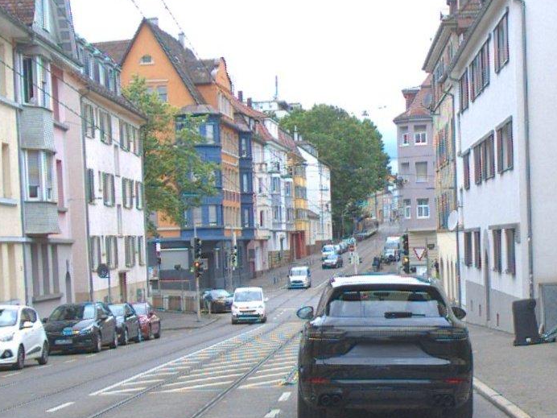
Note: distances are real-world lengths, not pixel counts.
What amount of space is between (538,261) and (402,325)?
22118mm

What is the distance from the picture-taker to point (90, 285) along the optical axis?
5918cm

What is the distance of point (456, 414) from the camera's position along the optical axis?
45.7 ft

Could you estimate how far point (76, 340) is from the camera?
3914 centimetres

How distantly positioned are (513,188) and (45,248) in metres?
21.9

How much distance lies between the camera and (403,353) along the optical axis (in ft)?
44.5

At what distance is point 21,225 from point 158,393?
88.3 ft

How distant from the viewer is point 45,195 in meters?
49.2

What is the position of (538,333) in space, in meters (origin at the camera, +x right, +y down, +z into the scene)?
(6.20, 2.83, 30.57)

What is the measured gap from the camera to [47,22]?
5405 centimetres

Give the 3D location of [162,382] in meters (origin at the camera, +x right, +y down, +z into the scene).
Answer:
(-2.17, 3.11, 24.69)

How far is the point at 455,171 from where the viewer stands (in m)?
56.8

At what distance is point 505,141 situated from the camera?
126 ft

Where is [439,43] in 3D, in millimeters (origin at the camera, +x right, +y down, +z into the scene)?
(7593, -7410, 61421)

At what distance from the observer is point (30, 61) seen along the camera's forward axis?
49140 millimetres

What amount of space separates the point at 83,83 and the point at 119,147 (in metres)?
9.43
